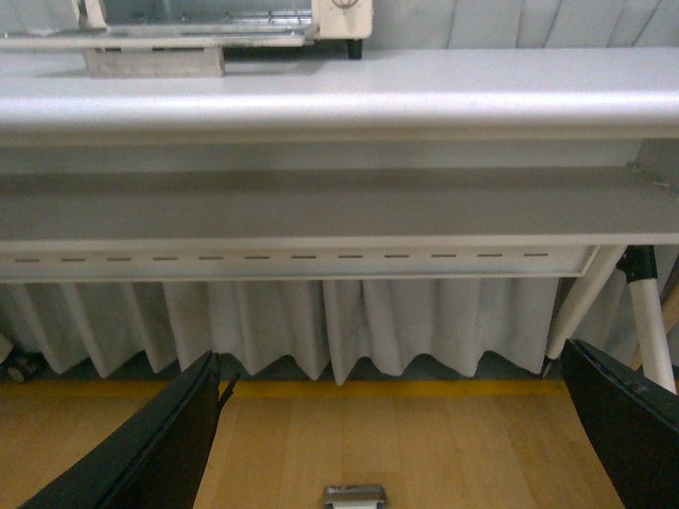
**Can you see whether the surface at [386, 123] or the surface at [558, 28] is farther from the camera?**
surface at [558, 28]

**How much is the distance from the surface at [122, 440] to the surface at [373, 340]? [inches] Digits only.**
35

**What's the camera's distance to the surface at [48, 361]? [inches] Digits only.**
40

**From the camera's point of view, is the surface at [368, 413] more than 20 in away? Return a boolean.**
True

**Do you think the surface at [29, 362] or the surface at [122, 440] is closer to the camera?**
surface at [122, 440]

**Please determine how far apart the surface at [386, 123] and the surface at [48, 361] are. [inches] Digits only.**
42

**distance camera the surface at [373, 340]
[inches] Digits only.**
37

